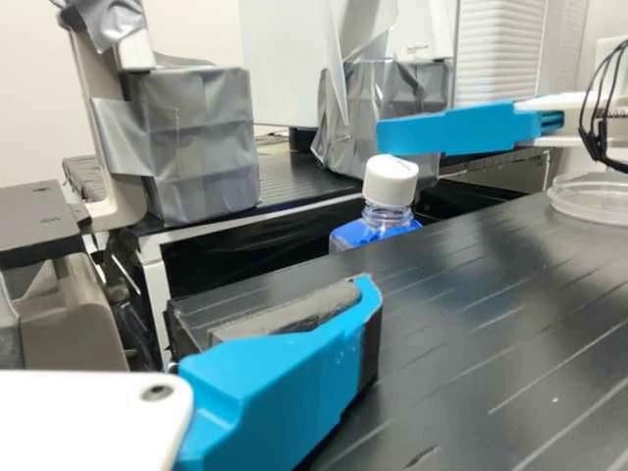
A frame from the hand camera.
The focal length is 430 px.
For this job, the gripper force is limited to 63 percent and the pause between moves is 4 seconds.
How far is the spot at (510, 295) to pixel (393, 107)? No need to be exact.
225 mm.

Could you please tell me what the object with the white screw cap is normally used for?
Holding liquid

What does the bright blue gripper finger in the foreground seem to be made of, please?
Plastic

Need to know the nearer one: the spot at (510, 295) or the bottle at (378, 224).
The spot at (510, 295).

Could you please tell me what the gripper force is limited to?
The gripper force is limited to 63 percent.

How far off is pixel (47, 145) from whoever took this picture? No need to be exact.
879 mm.

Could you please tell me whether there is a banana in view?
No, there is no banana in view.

